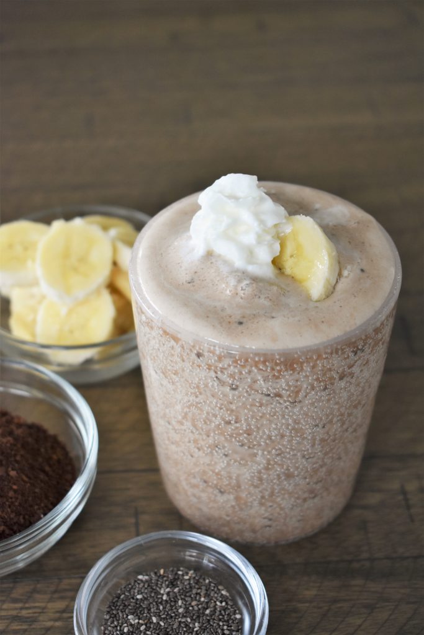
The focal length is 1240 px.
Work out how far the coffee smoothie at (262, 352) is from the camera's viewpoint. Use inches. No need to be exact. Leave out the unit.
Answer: 15
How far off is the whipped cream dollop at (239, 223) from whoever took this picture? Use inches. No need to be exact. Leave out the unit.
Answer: 16
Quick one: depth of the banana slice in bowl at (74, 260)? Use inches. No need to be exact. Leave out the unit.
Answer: 21
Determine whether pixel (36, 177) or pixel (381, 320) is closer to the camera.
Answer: pixel (381, 320)
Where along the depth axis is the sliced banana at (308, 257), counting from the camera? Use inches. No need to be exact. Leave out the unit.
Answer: 16
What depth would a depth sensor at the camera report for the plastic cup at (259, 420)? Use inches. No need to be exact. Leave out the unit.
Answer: 16
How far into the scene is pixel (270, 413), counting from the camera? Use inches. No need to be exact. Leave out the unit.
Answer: 16
